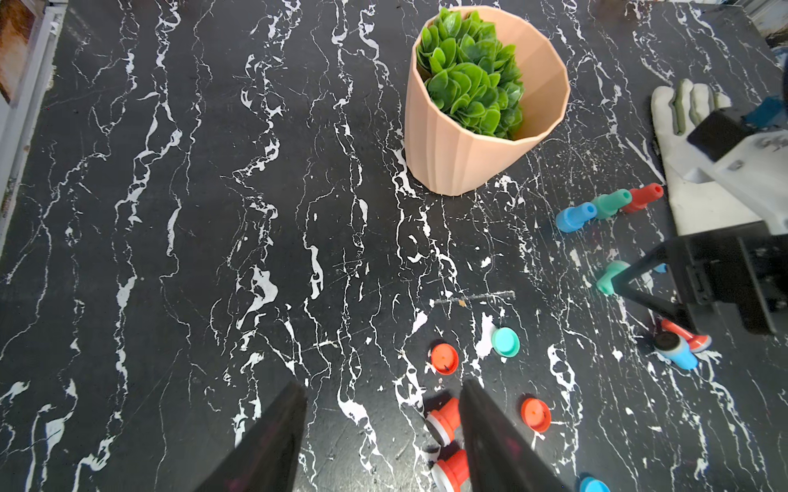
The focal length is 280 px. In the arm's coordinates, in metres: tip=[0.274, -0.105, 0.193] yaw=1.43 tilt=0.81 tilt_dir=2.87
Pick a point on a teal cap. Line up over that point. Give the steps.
Teal cap: at (505, 337)
Where the gripper would land: (359, 362)
Offset right in the image ≈ 0.146 m
Offset up in the image ≈ 0.021 m
Image right, in the arm's axes = (cos(yaw), sin(yaw)) = (cos(1.43), sin(1.43)) = (0.140, 0.990)
Image up, in the arm's axes = (-sin(yaw), cos(yaw)) = (-0.990, 0.140)
Move = offset right × image right + offset up × image up = 0.146 × (0.140, 0.990) + 0.021 × (-0.990, 0.140) = (0.000, 0.147) m
Goal = tip + move = (0.274, -0.105) + (0.000, 0.147) = (0.274, 0.042) m
Length of the move = √(0.000² + 0.147²) = 0.147 m
Lined up already (within 0.02 m)? 0.147 ≥ 0.02, so no
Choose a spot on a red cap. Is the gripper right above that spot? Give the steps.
Red cap: at (444, 357)
Where the gripper would land: (359, 362)
Offset right in the image ≈ 0.082 m
Offset up in the image ≈ 0.004 m
Image right, in the arm's axes = (cos(yaw), sin(yaw)) = (cos(1.43), sin(1.43)) = (0.140, 0.990)
Image up, in the arm's axes = (-sin(yaw), cos(yaw)) = (-0.990, 0.140)
Move = offset right × image right + offset up × image up = 0.082 × (0.140, 0.990) + 0.004 × (-0.990, 0.140) = (0.008, 0.082) m
Goal = tip + move = (0.274, -0.105) + (0.008, 0.082) = (0.282, -0.023) m
Length of the move = √(0.008² + 0.082²) = 0.082 m
Lined up (within 0.02 m)? 0.082 ≥ 0.02, so no
